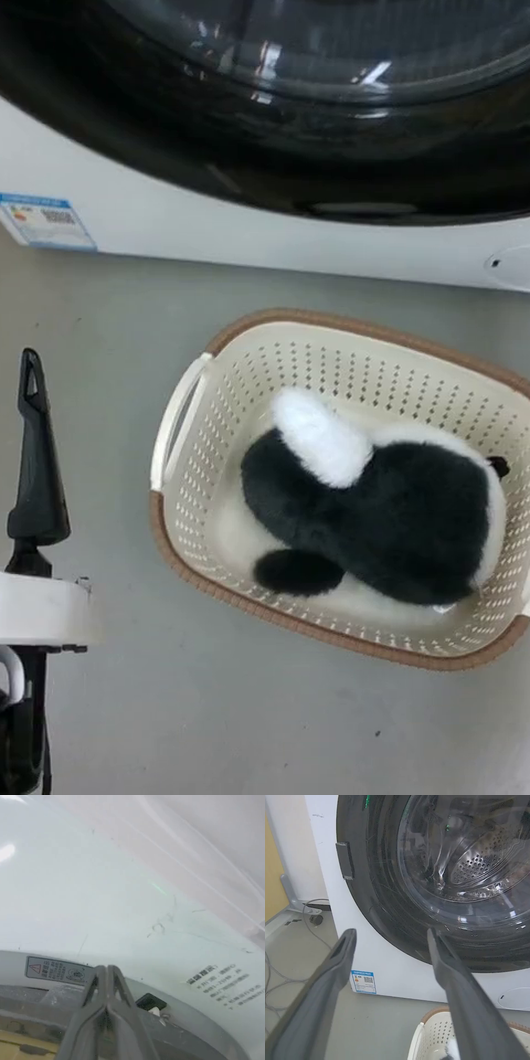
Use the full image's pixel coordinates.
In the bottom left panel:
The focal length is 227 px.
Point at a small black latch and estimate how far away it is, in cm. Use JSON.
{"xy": [147, 1001], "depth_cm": 15.6}
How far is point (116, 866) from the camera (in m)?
0.103
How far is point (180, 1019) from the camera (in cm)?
16.1
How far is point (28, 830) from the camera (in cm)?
9.8
